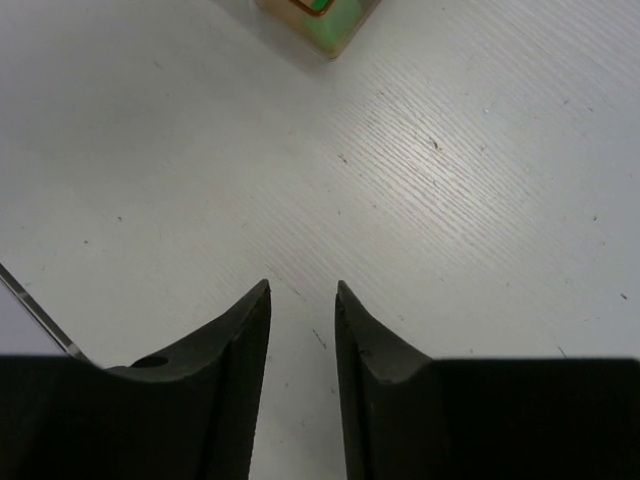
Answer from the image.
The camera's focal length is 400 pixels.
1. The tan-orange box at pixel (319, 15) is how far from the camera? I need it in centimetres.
About 21.4 cm.
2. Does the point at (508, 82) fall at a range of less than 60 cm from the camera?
Yes.
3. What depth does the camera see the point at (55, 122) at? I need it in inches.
Close to 12.4 in.
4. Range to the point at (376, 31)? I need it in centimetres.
That's 27.3 cm.
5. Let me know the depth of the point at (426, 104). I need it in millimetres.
About 267 mm from the camera.
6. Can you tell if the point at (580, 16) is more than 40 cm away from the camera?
No.
